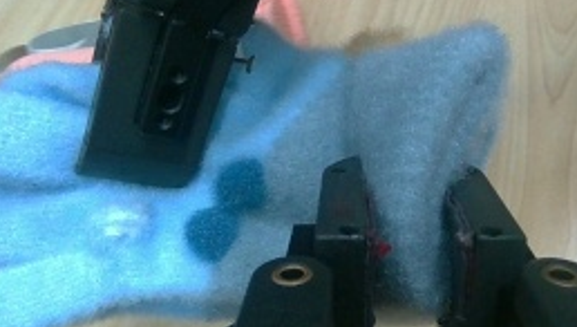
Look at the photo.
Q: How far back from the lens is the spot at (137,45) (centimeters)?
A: 10.0cm.
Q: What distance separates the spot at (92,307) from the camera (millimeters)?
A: 138mm.
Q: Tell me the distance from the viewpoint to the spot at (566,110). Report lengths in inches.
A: 9.1in.
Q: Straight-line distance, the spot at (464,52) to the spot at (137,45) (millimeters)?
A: 64mm.
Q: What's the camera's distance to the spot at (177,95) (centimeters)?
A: 10.6cm.
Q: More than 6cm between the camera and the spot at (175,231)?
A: Yes.
